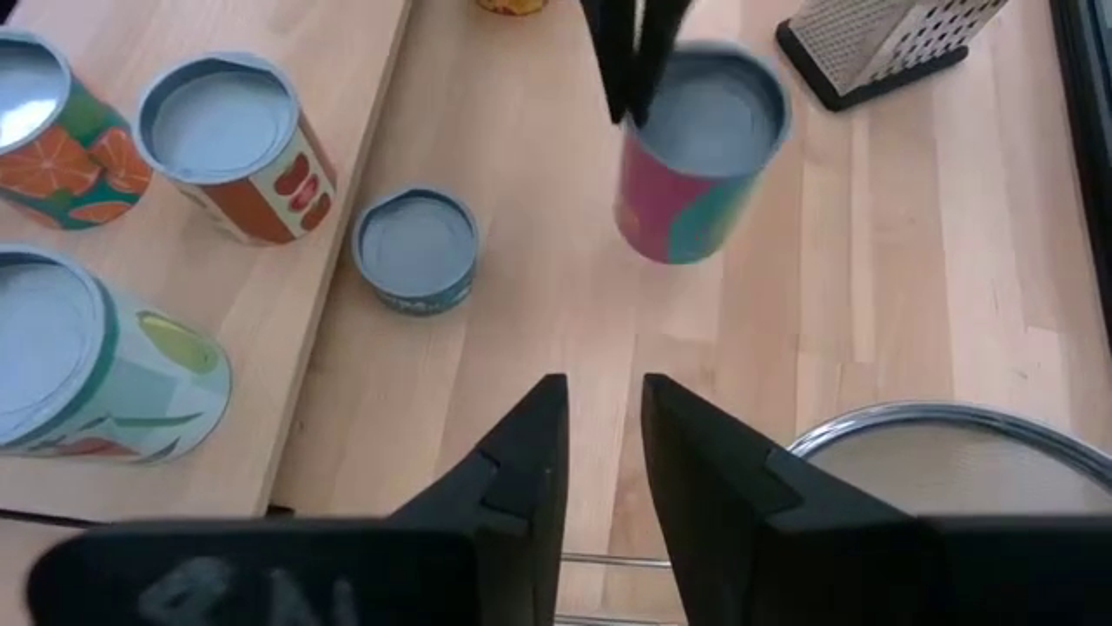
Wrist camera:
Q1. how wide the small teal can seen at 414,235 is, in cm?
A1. About 6.4 cm

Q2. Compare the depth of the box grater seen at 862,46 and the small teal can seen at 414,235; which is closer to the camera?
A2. The small teal can

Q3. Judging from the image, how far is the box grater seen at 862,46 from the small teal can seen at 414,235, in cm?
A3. About 30.1 cm

